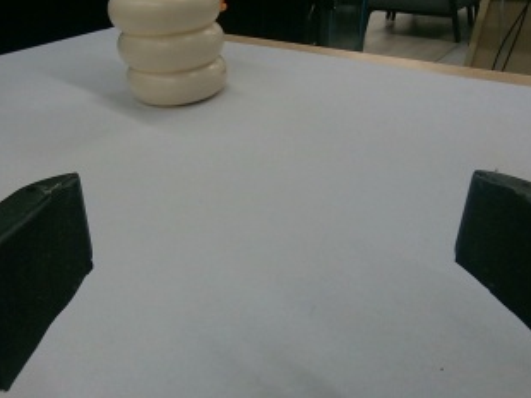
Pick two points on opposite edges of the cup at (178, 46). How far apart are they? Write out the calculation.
Actual span ≈ 9.5 cm
Edges: (119, 46), (221, 46)
Span in the image = 221 - 119 = 102 px
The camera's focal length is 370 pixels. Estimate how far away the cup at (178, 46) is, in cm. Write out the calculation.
Depth = focal length × actual span / span in the image = 370 × 9.5 / 102 = 34.5 cm
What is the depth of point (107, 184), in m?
0.257
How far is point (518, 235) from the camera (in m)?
0.075
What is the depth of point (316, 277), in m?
0.178
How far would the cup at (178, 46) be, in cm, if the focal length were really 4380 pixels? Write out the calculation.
Depth = focal length × actual span / span in the image = 4380 × 9.5 / 102 = 407.9 cm
